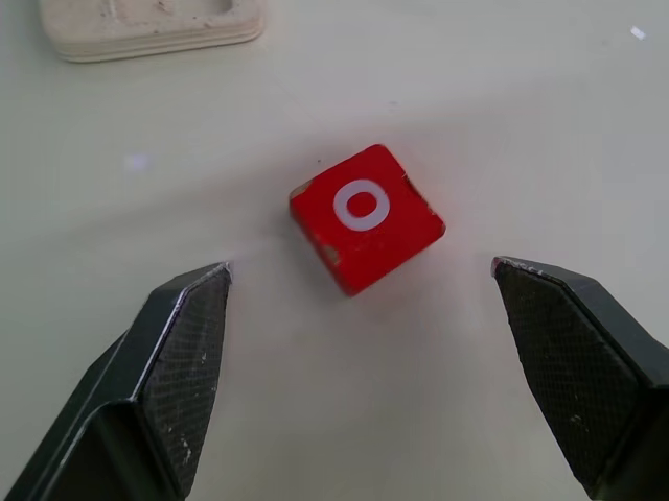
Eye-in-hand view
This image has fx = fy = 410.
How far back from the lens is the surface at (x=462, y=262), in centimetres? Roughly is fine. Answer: 12
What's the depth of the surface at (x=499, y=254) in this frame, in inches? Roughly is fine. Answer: 5
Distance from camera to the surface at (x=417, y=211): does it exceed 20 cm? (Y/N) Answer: N
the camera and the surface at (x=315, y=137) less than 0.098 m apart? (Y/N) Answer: N
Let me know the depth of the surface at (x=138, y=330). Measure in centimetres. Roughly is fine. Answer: 7
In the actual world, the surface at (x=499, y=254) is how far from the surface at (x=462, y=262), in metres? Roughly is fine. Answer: 0.01
